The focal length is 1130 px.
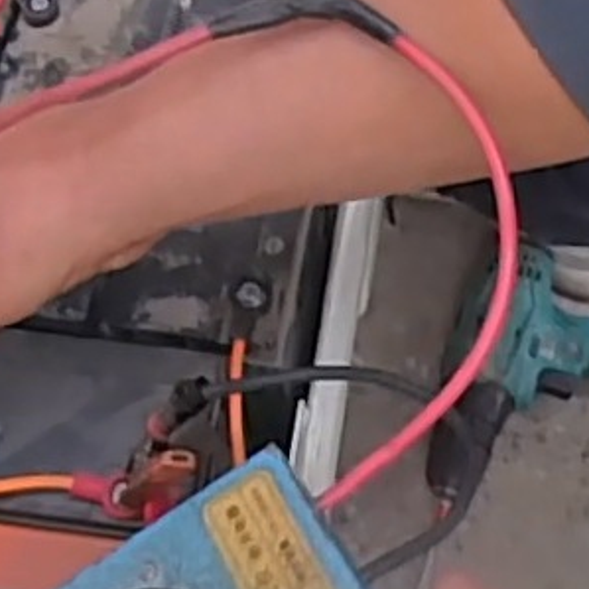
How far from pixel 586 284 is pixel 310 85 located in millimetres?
495

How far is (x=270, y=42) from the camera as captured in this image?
0.320 meters

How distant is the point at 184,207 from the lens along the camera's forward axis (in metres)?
0.350

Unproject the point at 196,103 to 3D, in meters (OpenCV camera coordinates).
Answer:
(-0.029, -0.056, 0.330)

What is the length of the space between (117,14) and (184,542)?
292 mm

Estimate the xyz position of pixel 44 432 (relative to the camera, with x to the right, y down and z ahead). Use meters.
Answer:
(-0.093, 0.051, 0.429)

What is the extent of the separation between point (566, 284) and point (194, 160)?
0.491 metres

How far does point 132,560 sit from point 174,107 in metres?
0.127

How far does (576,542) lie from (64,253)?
0.453 metres

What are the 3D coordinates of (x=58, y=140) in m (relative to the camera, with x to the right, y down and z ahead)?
(-0.070, -0.045, 0.336)

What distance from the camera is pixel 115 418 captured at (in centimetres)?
42.9

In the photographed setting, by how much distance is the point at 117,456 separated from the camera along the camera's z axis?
0.424 m

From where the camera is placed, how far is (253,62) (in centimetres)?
32.2

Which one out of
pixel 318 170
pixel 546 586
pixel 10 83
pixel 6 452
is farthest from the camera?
pixel 546 586

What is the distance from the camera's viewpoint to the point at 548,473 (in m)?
0.729

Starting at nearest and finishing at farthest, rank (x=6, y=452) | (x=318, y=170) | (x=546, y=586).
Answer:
(x=318, y=170) → (x=6, y=452) → (x=546, y=586)

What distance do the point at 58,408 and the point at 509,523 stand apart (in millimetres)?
363

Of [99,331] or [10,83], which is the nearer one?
[99,331]

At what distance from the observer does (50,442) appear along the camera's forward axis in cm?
42.8

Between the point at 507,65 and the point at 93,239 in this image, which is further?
the point at 93,239

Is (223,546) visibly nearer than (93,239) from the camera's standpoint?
Yes

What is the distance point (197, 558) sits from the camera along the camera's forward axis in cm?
29.7

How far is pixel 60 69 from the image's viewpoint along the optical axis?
0.507 meters
